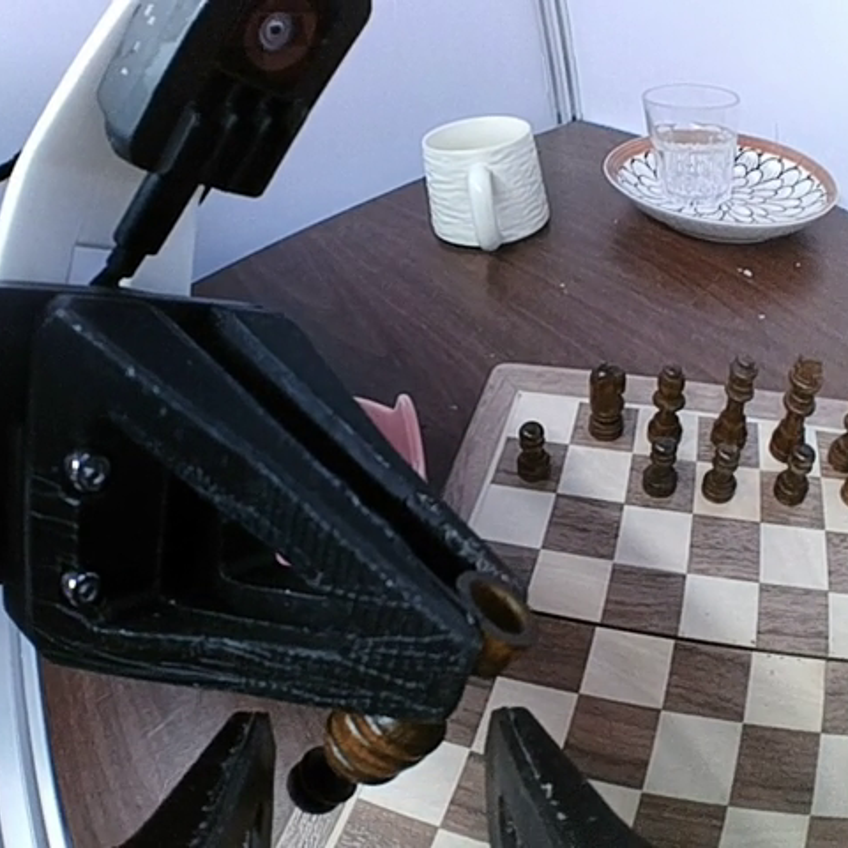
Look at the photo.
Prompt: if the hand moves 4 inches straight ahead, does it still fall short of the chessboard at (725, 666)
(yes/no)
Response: No

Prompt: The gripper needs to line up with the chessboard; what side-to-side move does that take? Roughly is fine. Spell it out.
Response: Five inches to the right

